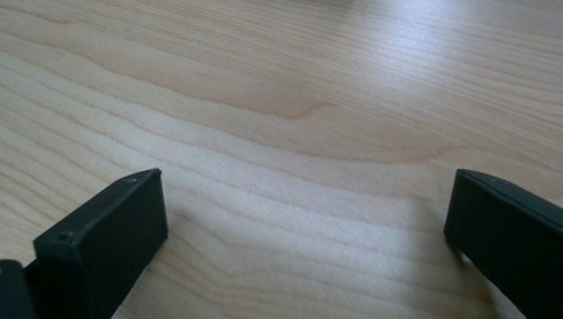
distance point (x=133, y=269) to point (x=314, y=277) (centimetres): 5.1
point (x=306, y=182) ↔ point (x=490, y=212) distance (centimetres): 5.4
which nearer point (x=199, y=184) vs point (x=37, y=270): point (x=37, y=270)
